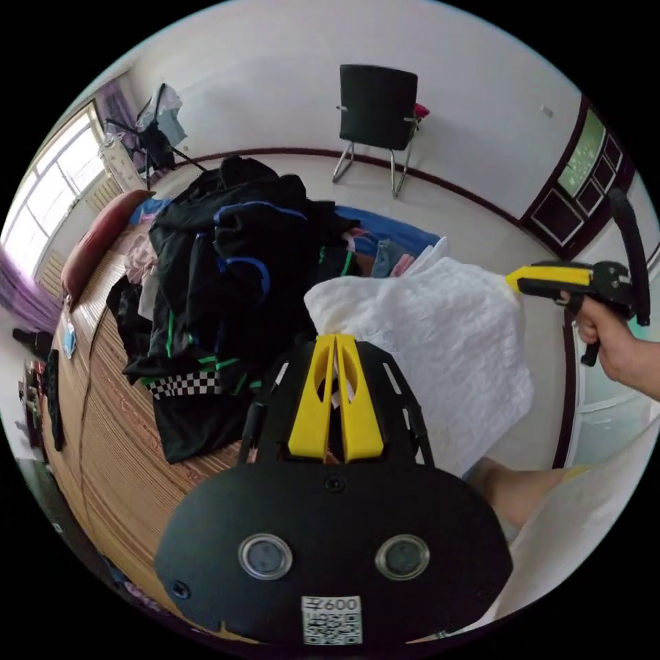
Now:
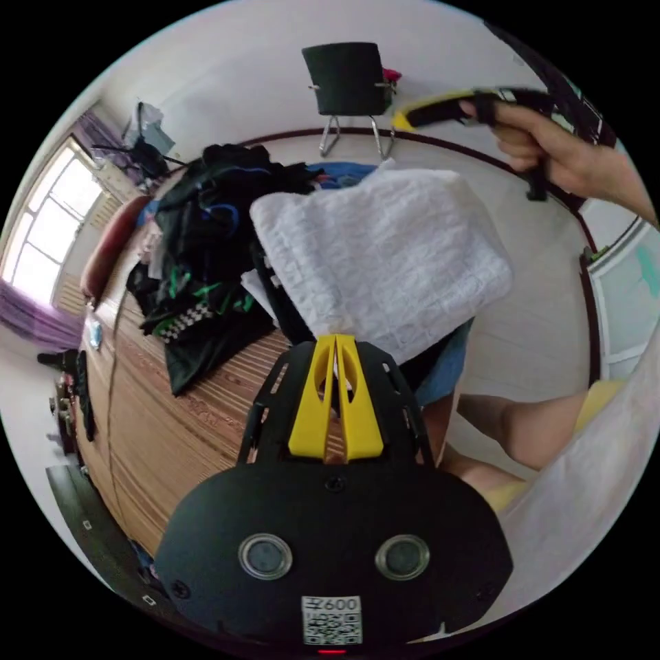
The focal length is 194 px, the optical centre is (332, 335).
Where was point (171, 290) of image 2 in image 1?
[167, 345]
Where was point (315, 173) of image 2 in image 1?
[350, 224]
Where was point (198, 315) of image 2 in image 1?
[202, 387]
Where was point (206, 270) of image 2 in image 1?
[219, 341]
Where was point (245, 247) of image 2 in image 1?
[272, 322]
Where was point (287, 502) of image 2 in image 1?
on the gripper
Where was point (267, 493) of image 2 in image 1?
on the gripper
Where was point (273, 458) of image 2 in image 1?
on the gripper
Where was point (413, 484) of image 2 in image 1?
on the gripper
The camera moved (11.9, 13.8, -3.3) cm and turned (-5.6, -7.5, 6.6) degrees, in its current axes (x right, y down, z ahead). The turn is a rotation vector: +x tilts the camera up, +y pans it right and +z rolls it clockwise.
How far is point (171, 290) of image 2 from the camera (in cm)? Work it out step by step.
In image 1: (167, 345)
Lens distortion: too large to triangulate
Depth by eye ~ 38.3 cm
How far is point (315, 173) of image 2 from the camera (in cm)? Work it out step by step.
In image 1: (350, 224)
Lens distortion: too large to triangulate
Depth by eye ~ 45.7 cm
